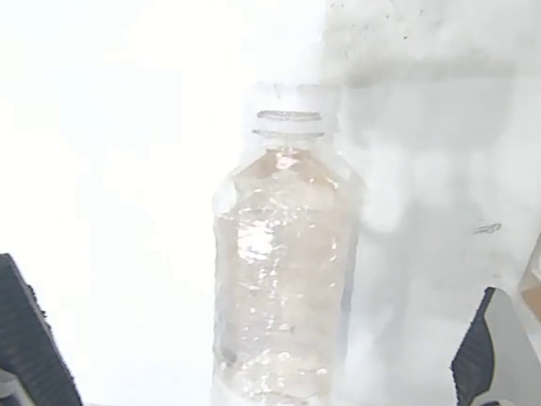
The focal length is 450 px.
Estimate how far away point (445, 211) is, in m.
0.227
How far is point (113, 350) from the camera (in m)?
0.305
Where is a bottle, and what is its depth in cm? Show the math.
Position in the image: (286, 207)
Edges: (216, 264), (349, 274)
Size in pixels = √((349 − 216)² + (274 − 264)²) = 133 px
True size ≈ 6.5 cm
Distance = focal length × true size ÷ size in pixels = 450 × 6.5 ÷ 133 = 22.0 cm
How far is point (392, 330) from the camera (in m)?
0.259
